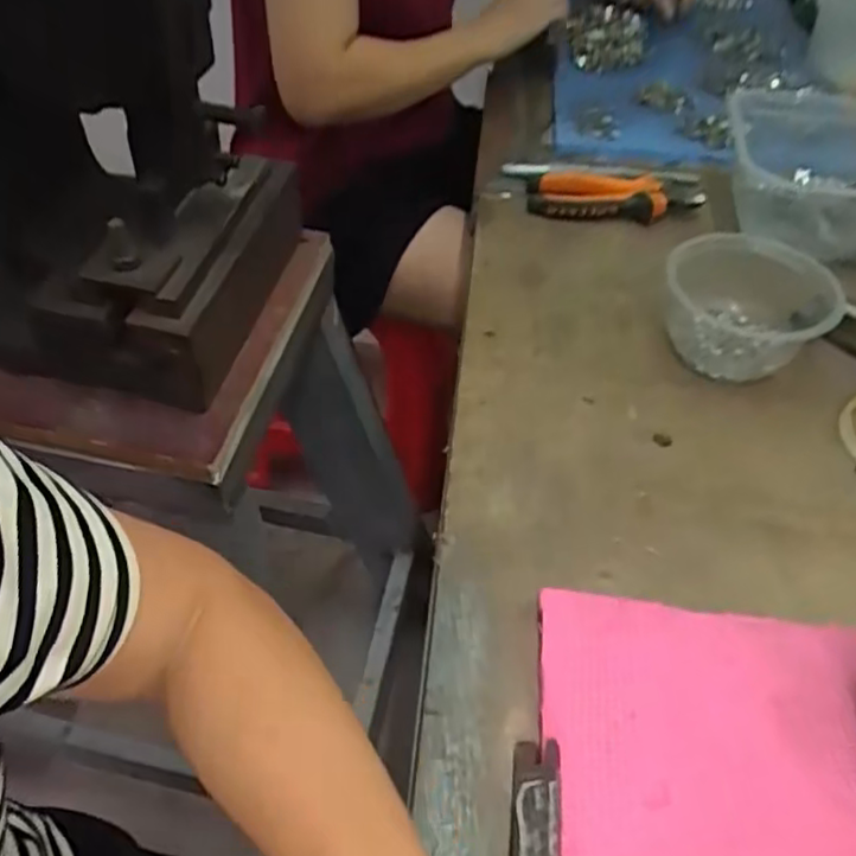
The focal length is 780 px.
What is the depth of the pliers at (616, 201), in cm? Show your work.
Opposite edges: (526, 192), (703, 203)
Real size parallel to the image plane ≈ 15.9 cm
Size in pixels = √((703 - 526)² + (203 - 192)²) = 177 px
Depth = focal length × real size / size in pixels = 780 × 15.9 / 177 = 70.1 cm
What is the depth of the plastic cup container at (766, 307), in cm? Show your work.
Opposite edges: (665, 307), (845, 307)
Real size parallel to the image plane ≈ 12.8 cm
Size in pixels = 845 - 665 = 180 px
Depth = focal length × real size / size in pixels = 780 × 12.8 / 180 = 55.5 cm
